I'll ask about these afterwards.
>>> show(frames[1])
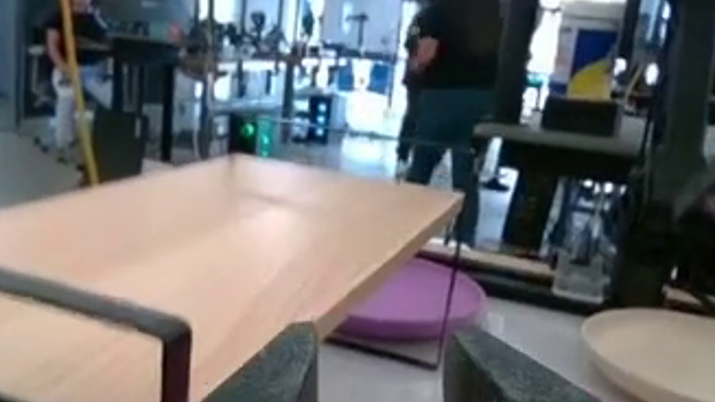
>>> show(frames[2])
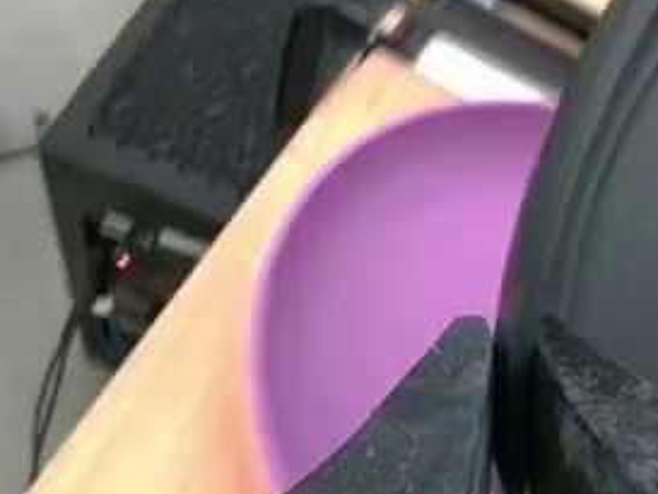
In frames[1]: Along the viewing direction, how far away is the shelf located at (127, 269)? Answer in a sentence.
From the lens, the shelf located at (127, 269) is about 31.0 cm away.

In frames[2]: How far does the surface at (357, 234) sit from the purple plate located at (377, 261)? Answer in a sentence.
Measured in 3D, the distance from the purple plate located at (377, 261) to the surface at (357, 234) is 1.0 cm.

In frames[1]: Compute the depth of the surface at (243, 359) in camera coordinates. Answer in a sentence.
The range from the camera to the surface at (243, 359) is 24.5 cm.

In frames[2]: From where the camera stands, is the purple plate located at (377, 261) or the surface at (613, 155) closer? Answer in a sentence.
Comparing the purple plate located at (377, 261) with the surface at (613, 155), the nearer to the camera is the surface at (613, 155).

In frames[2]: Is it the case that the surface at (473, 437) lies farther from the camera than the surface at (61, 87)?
no

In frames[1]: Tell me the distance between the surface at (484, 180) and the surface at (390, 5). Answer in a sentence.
Measured point to point, the surface at (484, 180) and the surface at (390, 5) are 392.2 cm apart.

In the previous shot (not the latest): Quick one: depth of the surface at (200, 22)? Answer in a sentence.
The depth of the surface at (200, 22) is 413.9 cm.

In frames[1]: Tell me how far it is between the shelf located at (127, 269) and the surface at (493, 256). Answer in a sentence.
Measured point to point, the shelf located at (127, 269) and the surface at (493, 256) are 61.5 cm apart.

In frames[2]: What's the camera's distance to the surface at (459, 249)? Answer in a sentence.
Along the camera's viewing axis, the surface at (459, 249) is 25.2 cm out.

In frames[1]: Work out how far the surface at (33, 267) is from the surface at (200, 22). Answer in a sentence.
The distance separating the surface at (33, 267) and the surface at (200, 22) is roughly 406.1 cm.

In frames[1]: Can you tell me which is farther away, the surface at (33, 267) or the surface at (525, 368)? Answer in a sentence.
For the surface at (33, 267) versus the surface at (525, 368), the deeper object is the surface at (33, 267).

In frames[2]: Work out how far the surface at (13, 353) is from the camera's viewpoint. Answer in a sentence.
The surface at (13, 353) has a depth from the camera of 108.6 cm.

